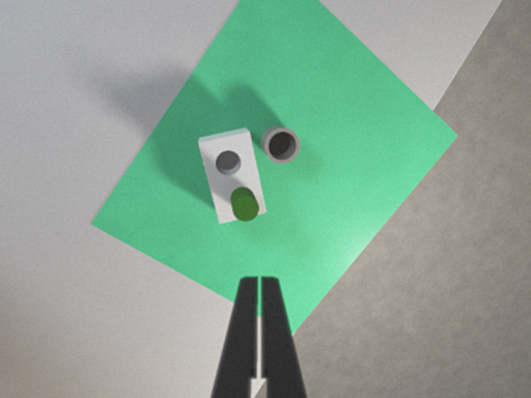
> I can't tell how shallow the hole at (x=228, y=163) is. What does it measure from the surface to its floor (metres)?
~0.03 m
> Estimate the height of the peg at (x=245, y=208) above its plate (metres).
~0.03 m
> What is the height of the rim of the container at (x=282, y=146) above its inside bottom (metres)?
~0.03 m
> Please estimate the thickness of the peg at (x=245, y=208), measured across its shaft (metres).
~0.03 m
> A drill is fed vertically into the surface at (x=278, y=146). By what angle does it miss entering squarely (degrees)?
~0°
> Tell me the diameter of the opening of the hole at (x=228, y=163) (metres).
~0.03 m
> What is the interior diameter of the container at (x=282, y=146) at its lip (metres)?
~0.03 m
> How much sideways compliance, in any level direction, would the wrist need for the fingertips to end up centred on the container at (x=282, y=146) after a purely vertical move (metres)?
~0.06 m
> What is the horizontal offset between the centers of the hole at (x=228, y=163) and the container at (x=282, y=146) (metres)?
~0.06 m
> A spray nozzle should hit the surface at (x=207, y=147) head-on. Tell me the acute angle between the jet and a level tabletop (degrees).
~89°
